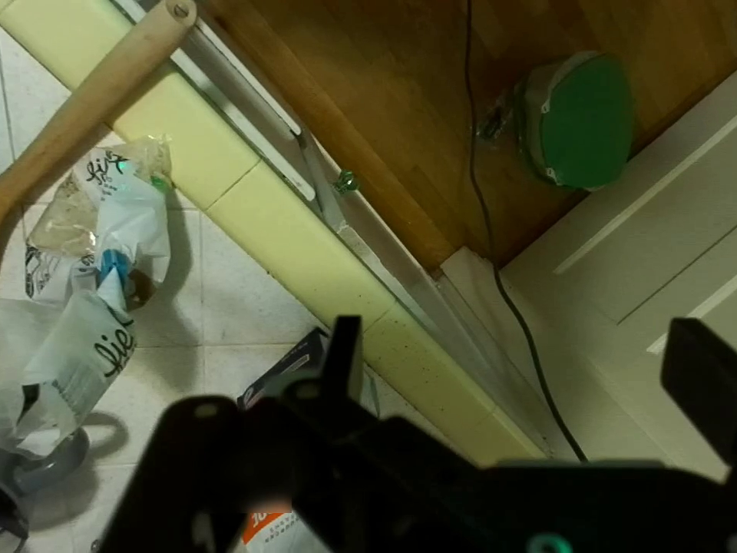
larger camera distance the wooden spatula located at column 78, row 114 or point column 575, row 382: point column 575, row 382
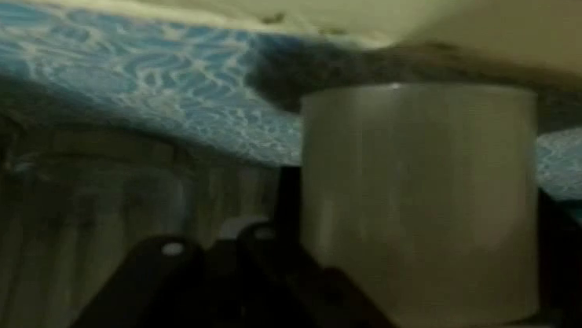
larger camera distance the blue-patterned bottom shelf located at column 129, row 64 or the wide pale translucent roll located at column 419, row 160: blue-patterned bottom shelf
